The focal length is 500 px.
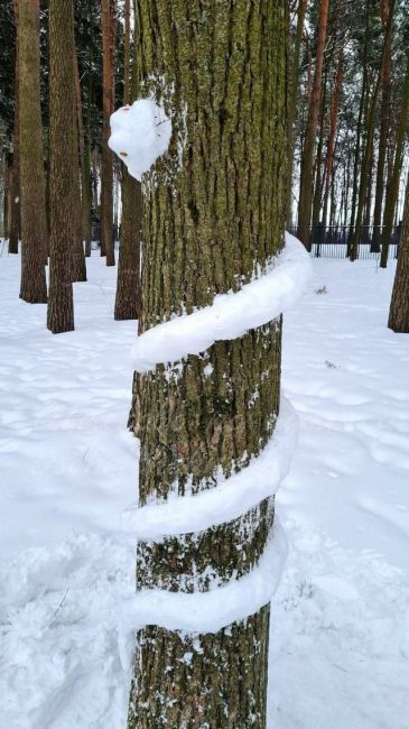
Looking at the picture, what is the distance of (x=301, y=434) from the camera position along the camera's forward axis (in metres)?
3.62

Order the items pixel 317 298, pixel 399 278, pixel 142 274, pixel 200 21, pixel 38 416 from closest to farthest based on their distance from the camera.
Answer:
1. pixel 200 21
2. pixel 142 274
3. pixel 38 416
4. pixel 399 278
5. pixel 317 298

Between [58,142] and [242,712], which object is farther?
[58,142]

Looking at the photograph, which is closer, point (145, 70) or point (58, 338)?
point (145, 70)

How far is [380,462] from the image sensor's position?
3.24 m

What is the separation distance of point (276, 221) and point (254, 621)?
3.31ft

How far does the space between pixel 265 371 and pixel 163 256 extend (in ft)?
1.20

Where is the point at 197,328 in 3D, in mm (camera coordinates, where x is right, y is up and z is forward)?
(-14, 78, 1062)

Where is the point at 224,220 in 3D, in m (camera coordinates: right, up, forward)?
(0.04, 0.32, 1.10)

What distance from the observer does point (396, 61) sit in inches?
734

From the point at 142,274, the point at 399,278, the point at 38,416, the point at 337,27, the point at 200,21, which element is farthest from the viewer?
the point at 337,27

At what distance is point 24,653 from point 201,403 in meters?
1.44

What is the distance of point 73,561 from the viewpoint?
2.38m

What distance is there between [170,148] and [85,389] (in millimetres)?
3676

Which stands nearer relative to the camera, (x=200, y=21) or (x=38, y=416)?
(x=200, y=21)

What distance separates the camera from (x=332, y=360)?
5418 mm

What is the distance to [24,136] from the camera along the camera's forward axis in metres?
7.86

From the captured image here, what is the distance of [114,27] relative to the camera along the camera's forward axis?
12.0 m

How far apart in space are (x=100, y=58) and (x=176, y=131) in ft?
59.0

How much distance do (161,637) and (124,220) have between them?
630cm

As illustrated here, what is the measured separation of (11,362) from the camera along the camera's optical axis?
5.38 meters

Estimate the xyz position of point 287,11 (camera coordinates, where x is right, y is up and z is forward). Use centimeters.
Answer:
(19, 81, 114)

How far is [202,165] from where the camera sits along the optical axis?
3.53 ft
